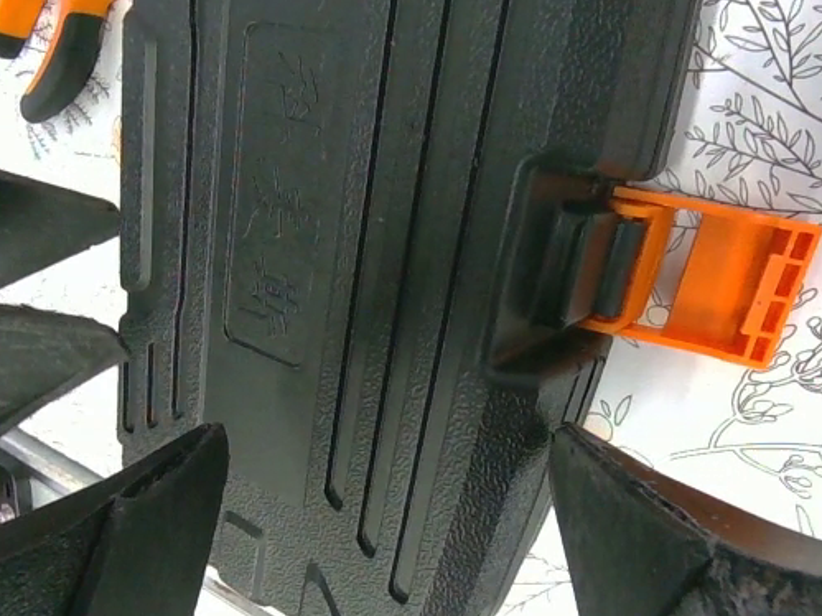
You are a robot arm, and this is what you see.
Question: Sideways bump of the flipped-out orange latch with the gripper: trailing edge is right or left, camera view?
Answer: left

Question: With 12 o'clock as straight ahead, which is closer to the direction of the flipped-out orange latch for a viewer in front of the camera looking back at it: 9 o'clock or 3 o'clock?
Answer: 9 o'clock

